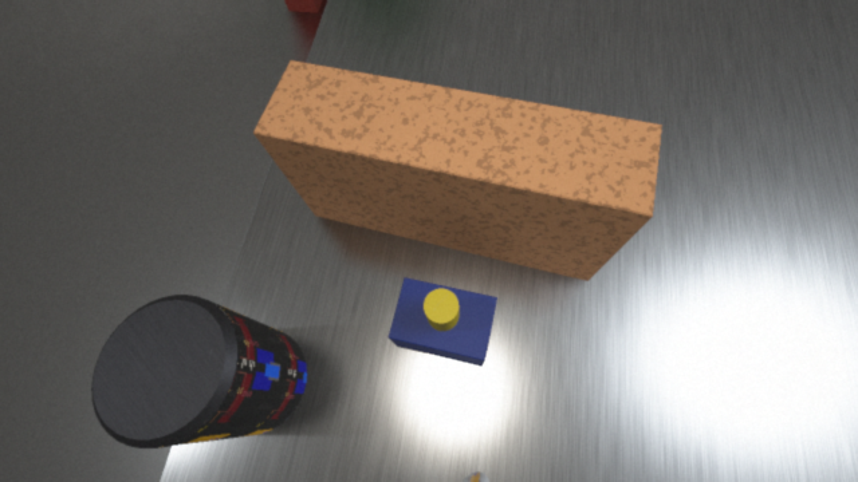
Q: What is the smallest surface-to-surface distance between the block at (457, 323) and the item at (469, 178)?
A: 1.6 inches.
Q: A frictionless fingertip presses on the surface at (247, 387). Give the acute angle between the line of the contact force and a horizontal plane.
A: 0 degrees.
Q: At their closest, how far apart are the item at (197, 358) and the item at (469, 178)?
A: 3.9 inches.
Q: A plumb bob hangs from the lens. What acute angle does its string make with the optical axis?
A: 22 degrees.
